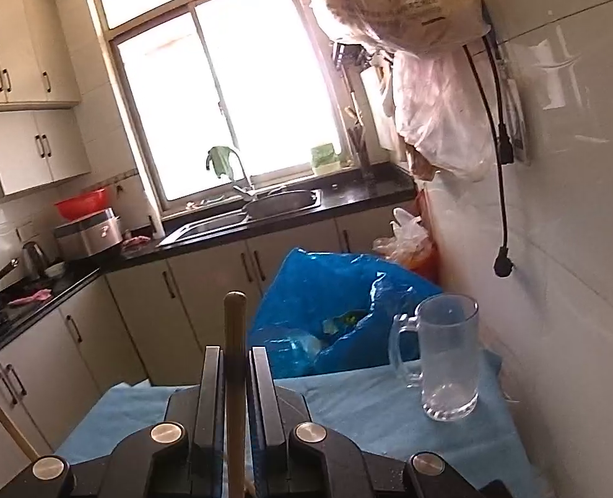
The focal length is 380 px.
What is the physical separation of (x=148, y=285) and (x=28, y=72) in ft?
4.365

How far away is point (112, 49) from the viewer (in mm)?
1890

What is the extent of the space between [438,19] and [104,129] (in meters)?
2.101

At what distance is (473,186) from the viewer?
761 mm

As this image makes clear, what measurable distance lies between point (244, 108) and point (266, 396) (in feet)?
6.882

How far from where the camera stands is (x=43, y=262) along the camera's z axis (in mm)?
1631

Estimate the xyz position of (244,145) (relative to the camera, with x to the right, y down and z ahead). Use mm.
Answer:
(-337, -581, 2067)

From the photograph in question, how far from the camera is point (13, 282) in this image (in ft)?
5.082

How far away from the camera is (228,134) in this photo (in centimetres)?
205.3

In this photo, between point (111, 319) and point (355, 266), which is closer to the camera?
point (355, 266)

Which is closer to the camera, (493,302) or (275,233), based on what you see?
(493,302)

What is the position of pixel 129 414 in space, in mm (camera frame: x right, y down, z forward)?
(-307, 302, 583)

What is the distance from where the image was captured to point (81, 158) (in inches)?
76.61

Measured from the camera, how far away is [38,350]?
43.46 inches

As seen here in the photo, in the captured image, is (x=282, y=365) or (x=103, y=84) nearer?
(x=282, y=365)

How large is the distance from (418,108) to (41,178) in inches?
71.65

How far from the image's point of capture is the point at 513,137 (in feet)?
1.612

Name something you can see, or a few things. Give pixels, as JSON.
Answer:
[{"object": "clear glass mug", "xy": [447, 357]}]
